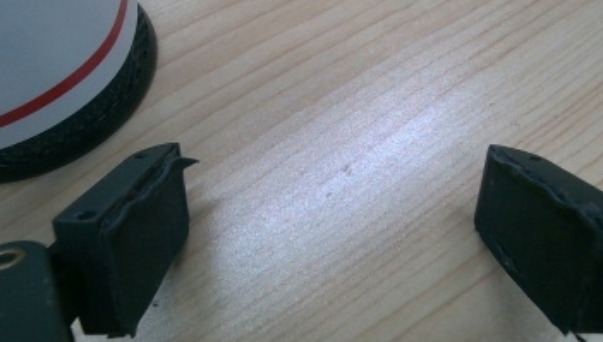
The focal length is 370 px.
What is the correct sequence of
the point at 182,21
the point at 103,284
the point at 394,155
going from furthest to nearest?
1. the point at 182,21
2. the point at 394,155
3. the point at 103,284

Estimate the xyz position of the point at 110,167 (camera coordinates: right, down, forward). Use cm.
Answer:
(-5.6, -0.1, 10.9)

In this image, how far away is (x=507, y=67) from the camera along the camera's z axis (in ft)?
0.410

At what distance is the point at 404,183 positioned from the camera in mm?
107

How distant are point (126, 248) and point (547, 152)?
0.117 meters

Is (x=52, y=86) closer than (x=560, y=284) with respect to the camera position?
No

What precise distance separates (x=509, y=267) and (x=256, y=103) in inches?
3.26

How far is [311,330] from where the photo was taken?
0.090m

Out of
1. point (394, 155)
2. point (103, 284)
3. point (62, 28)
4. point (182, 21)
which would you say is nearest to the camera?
point (103, 284)

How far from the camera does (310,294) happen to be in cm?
9.4

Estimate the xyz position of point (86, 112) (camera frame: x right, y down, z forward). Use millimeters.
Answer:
(-58, -16, 101)

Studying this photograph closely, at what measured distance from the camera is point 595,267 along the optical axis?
2.41 inches

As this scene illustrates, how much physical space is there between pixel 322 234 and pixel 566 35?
115mm

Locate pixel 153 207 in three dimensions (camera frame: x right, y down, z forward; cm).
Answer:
(-3.0, 0.7, 7.6)

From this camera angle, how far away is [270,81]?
0.400 ft

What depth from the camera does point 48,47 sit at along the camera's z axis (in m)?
0.083

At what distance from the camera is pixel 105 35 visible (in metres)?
0.098

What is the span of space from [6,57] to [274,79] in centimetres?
6.9

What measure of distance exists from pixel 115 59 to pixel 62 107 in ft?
0.064

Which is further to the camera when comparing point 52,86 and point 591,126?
point 591,126

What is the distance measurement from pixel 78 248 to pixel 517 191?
0.279 feet

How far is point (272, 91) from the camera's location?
4.73 inches

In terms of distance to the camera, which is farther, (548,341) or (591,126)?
(591,126)
